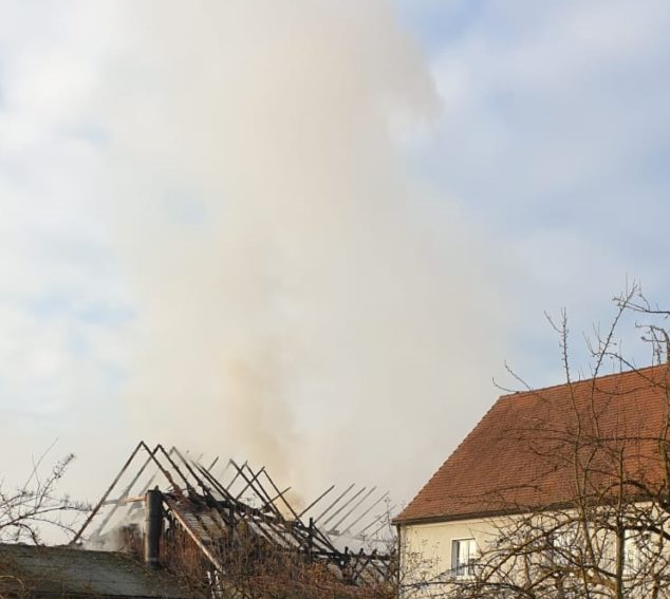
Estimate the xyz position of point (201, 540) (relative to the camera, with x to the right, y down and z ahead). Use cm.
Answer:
(-474, 857, 4286)

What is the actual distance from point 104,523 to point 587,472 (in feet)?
135

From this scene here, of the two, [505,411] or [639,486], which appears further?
[505,411]

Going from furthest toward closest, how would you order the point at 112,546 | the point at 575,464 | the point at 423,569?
the point at 112,546, the point at 423,569, the point at 575,464

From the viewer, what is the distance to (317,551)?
43.4 meters

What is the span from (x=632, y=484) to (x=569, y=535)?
1642 millimetres

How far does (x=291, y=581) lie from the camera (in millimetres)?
36313

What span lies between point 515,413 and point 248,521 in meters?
11.2

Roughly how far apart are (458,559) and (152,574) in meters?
12.7

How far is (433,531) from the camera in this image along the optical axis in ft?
121

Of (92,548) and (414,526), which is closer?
(414,526)

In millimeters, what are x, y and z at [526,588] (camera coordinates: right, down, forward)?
(1538, 2325, 9810)

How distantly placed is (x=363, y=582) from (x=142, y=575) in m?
14.0

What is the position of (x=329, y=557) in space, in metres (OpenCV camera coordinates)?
(-0.20, 9.27, 43.56)

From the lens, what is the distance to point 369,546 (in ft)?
151

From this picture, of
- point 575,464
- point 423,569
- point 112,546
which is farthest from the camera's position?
point 112,546

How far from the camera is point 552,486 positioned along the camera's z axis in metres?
13.9

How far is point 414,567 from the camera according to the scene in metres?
28.8

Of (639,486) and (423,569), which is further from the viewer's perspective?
(423,569)

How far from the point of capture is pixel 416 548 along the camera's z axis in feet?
122

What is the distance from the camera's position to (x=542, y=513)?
10851mm

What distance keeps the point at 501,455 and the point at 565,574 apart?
27.2 meters

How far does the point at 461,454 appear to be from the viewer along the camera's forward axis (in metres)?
38.9
